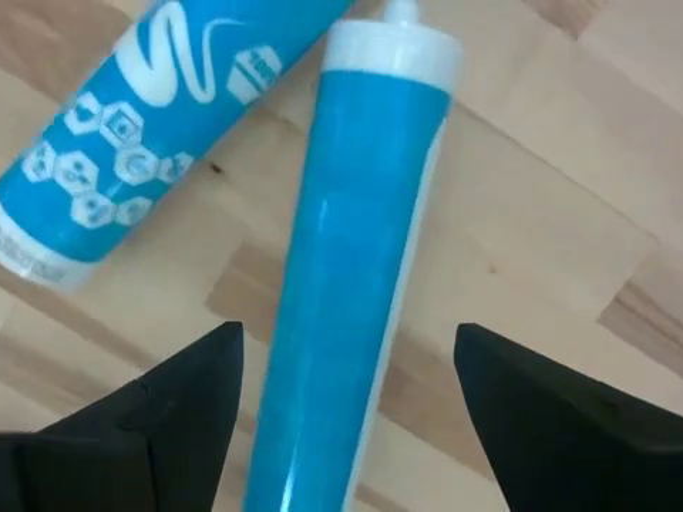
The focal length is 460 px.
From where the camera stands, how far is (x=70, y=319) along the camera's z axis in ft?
0.672

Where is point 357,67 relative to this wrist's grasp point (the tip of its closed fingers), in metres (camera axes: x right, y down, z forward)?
(0.003, -0.080, 0.040)

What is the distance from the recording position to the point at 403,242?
163mm

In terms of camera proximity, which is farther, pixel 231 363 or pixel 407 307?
pixel 407 307

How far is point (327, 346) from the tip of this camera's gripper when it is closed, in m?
0.059

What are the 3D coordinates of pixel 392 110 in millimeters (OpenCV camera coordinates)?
(16, -47, 150)

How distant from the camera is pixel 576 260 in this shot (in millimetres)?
209

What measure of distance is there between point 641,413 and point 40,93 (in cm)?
22.5

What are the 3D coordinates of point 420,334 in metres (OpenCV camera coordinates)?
(0.036, 0.036, 0.214)

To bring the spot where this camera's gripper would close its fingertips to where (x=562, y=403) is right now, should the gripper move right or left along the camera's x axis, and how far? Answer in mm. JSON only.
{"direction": "right", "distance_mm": 31}

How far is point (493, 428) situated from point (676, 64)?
183mm

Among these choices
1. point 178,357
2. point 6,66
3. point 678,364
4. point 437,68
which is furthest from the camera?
point 678,364

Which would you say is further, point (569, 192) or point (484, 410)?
point (569, 192)

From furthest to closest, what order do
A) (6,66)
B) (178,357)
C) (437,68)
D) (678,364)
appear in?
(678,364) > (6,66) > (437,68) > (178,357)

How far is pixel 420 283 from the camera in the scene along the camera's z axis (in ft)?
0.687

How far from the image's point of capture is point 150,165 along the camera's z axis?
0.504 ft

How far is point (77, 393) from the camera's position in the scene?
21.2 cm

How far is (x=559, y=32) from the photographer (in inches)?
7.49

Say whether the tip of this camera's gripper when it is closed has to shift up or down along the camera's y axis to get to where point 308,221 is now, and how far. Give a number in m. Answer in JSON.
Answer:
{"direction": "up", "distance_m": 0.032}

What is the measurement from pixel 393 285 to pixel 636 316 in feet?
0.408

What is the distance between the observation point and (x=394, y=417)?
0.222 meters

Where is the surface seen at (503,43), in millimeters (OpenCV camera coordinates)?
(64, -85, 190)

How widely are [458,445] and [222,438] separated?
168mm

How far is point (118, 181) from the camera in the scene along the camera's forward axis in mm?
152

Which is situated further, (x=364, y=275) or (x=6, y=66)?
(x=6, y=66)

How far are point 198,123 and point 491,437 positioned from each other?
0.128 meters

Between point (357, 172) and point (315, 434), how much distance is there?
9.7cm
